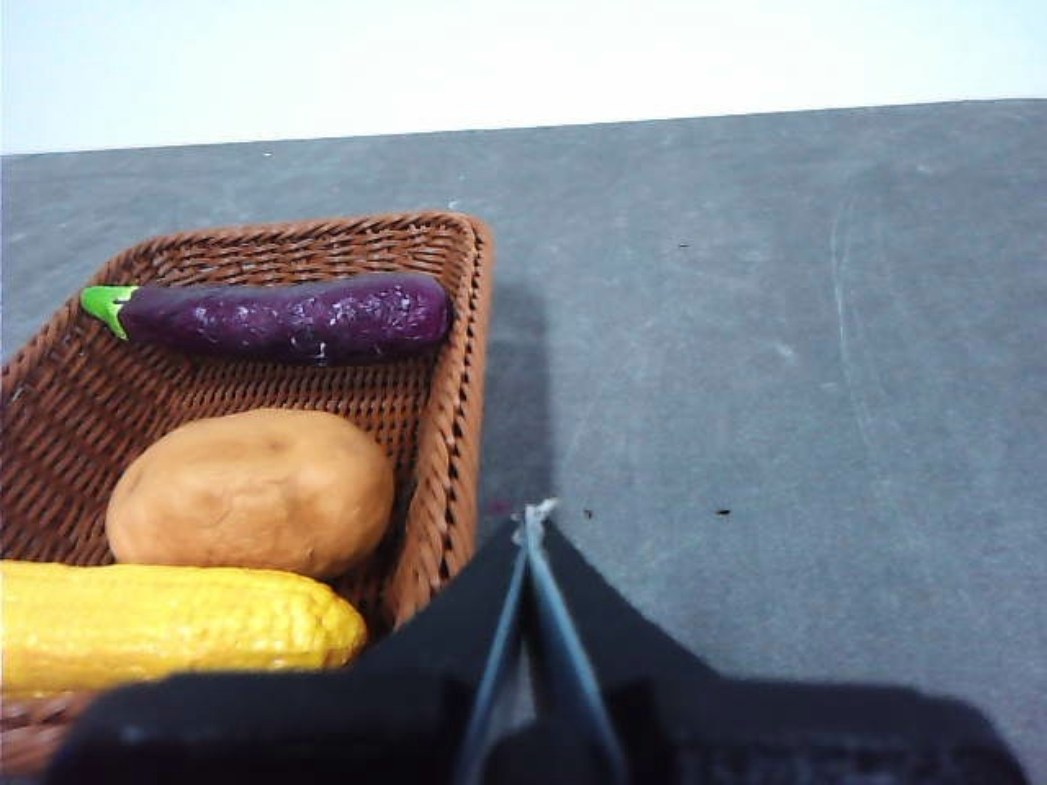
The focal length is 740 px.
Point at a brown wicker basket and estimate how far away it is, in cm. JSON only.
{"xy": [89, 396], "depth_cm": 31.1}
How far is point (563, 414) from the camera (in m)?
0.346
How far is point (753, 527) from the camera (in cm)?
28.1
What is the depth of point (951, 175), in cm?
52.4
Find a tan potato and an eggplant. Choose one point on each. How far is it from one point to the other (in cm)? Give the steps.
Tan potato: pixel (278, 489), depth: about 22.3 cm
Eggplant: pixel (372, 318), depth: about 29.9 cm
Offset across the image: about 6.0 cm
Depth offset = 29.9 - 22.3 = 7.6 cm
Straight-line distance = sqrt(offset across the image^2 + depth offset^2) = sqrt(6.0^2 + 7.6^2) = 9.7 cm
